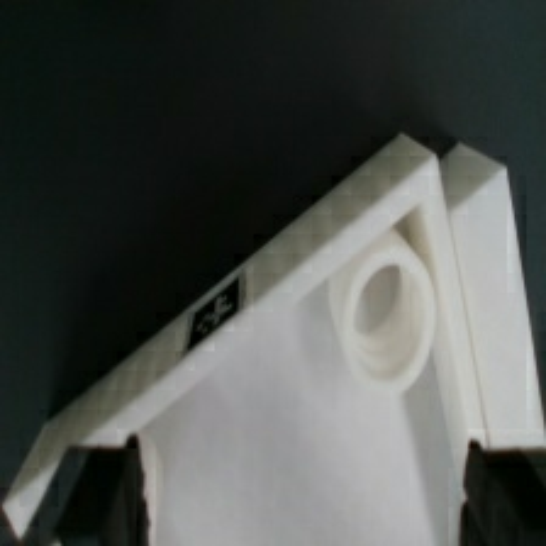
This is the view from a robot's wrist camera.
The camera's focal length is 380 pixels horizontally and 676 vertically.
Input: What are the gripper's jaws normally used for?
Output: Grasping and holding objects
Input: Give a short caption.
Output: A white tray-like object with a round hollow ring in its corner sits on a dark surface.
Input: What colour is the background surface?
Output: Very dark, nearly black
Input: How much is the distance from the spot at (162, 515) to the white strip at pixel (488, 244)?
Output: 0.150m
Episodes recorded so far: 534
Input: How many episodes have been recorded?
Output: So far, 534 episodes have been recorded.
